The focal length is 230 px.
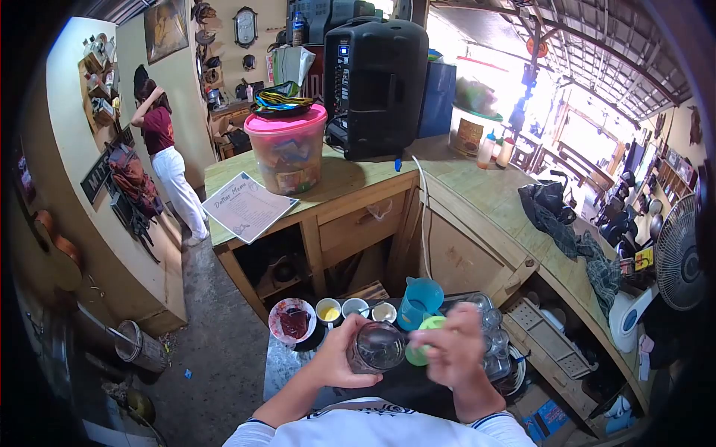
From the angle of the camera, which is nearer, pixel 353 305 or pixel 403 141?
pixel 353 305

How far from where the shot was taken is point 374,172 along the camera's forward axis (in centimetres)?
83.5

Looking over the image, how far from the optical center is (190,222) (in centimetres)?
177.0

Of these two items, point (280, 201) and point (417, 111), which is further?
point (417, 111)

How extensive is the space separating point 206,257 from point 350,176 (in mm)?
1799

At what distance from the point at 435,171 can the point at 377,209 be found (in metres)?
0.28

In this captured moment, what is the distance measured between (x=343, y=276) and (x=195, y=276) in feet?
5.03

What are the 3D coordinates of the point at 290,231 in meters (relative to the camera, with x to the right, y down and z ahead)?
(-0.283, 0.054, 0.876)

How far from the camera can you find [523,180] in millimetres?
894

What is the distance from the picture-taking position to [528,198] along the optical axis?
0.74 meters

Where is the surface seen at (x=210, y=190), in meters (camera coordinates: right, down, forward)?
(-0.580, -0.106, 0.736)

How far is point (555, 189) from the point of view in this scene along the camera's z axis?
0.70 metres

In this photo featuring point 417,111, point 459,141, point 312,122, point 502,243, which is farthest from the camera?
point 459,141

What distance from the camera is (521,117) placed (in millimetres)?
3043

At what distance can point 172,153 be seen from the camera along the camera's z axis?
53.70 inches

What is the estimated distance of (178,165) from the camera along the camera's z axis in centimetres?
140.1

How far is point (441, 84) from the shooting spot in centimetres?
107.2

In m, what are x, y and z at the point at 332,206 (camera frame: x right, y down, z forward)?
(-0.096, -0.037, 0.738)

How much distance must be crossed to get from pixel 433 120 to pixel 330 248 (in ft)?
2.84

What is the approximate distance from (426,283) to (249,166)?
0.81 meters

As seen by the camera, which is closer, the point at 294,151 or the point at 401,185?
the point at 294,151

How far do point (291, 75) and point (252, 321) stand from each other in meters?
1.66

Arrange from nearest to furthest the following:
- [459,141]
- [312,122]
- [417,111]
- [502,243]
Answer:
[312,122] < [502,243] < [417,111] < [459,141]
